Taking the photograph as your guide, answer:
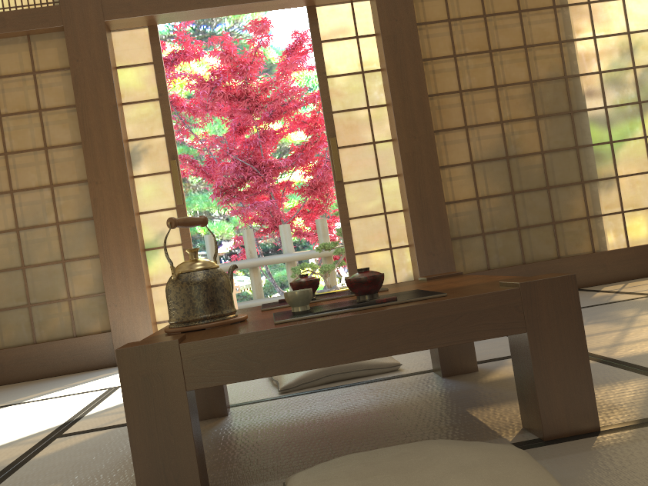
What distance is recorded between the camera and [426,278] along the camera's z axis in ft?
7.71

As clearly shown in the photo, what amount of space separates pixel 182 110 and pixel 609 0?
4.91 meters

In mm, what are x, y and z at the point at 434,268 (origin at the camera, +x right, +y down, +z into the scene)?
(742, 174, 4578)

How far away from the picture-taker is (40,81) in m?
4.50

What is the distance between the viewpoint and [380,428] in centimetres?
180

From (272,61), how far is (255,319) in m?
9.77

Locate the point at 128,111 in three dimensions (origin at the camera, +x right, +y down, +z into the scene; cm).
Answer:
(-133, -89, 465)

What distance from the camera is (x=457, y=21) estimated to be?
15.6 feet

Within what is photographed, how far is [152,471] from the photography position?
140 centimetres

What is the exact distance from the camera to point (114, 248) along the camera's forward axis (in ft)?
14.5

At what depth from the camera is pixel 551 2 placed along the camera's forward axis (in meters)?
4.82

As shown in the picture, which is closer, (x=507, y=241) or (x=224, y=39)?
(x=507, y=241)

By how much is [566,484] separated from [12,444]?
76.2 inches

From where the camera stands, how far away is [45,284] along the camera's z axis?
445 cm

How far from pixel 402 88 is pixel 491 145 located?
0.74m

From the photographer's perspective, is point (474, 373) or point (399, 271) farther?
point (399, 271)

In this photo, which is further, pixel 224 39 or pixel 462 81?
pixel 224 39

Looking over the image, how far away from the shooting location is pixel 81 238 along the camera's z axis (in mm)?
4488

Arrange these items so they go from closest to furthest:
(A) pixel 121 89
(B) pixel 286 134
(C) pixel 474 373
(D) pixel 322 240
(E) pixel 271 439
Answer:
(E) pixel 271 439 < (C) pixel 474 373 < (A) pixel 121 89 < (D) pixel 322 240 < (B) pixel 286 134

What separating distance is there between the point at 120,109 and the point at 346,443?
11.3 feet

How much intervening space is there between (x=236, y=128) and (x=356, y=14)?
3.53m

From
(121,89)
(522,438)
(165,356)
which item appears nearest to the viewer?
(165,356)

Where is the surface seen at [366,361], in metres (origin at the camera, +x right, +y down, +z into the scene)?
(0.16, 0.45, 2.60)
